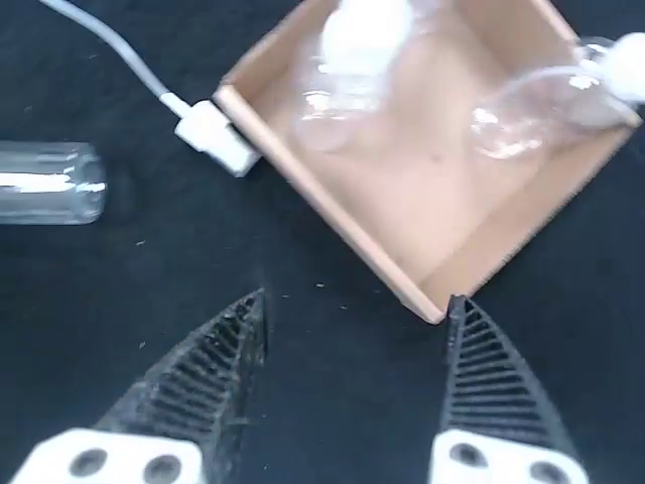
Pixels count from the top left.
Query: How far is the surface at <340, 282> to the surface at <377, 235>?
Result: Approximately 3.6 centimeters
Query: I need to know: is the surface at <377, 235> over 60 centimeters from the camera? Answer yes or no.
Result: No
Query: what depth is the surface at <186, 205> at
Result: Approximately 26.4 centimeters
